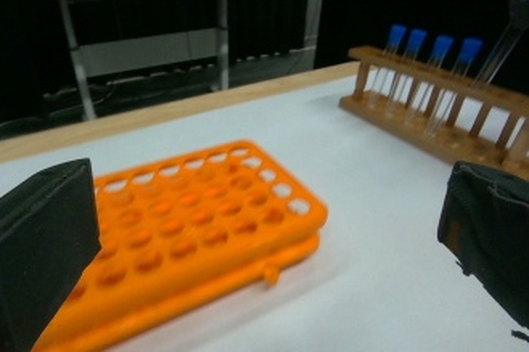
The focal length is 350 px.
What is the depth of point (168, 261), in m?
0.215
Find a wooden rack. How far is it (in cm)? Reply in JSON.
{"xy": [455, 145], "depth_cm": 40.1}
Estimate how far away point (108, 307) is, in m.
0.195
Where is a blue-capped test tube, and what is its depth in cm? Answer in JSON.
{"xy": [471, 44], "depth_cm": 35.6}
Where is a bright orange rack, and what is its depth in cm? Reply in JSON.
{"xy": [213, 219], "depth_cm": 24.7}
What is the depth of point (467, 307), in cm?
24.2
